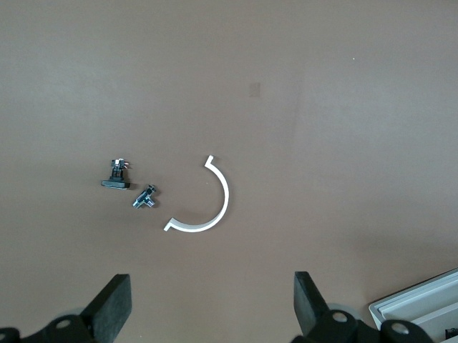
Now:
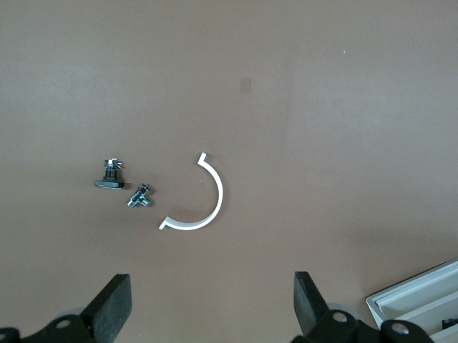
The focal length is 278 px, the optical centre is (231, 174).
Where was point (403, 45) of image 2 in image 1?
[411, 54]
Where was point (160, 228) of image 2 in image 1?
[165, 229]
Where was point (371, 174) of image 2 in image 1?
[376, 180]
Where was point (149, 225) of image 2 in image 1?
[154, 226]
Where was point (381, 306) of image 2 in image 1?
[383, 313]
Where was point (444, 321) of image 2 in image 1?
[447, 331]
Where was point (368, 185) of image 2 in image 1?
[374, 192]
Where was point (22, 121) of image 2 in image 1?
[30, 119]
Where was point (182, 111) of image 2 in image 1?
[191, 113]
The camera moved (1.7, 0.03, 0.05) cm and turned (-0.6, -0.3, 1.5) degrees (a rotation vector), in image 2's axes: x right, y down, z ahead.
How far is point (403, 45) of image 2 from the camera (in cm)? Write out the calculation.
In image 1: (411, 54)
Lens distortion: small
Corrected for the turn = (411, 54) rotated by (0.6, 0.3, -1.5) degrees = (411, 45)
Disparity in x = 411 - 403 = 8 px, too small to triangulate
Depth by eye ≈ 56.6 cm
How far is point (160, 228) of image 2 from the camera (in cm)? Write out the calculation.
In image 1: (165, 229)
Lens distortion: small
Corrected for the turn = (165, 229) rotated by (0.6, 0.3, -1.5) degrees = (168, 228)
Disparity in x = 168 - 160 = 8 px, too small to triangulate
Depth by eye ≈ 62.5 cm
